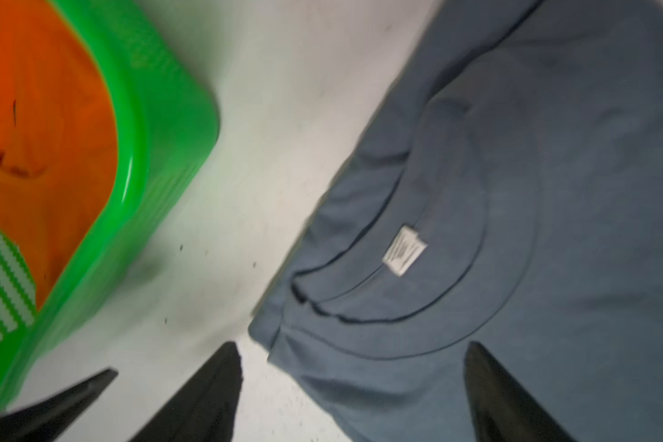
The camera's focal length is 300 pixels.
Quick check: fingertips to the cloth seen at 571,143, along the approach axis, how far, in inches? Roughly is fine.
Still 3 inches.
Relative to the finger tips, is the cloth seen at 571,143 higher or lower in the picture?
In the picture, the cloth seen at 571,143 appears higher than the finger tips.
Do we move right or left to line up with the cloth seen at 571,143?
It's right for the cloth seen at 571,143.
